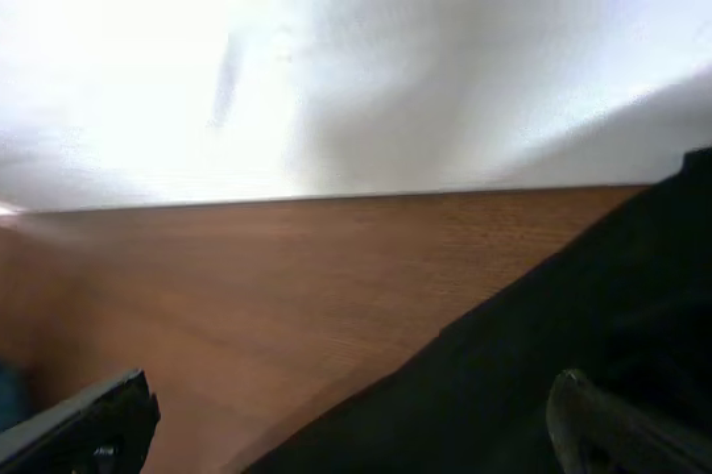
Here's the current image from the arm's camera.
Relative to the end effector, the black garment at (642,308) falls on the right.
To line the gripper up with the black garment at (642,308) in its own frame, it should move 11 cm right and 2 cm down.
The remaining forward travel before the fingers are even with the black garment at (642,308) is 6 cm.
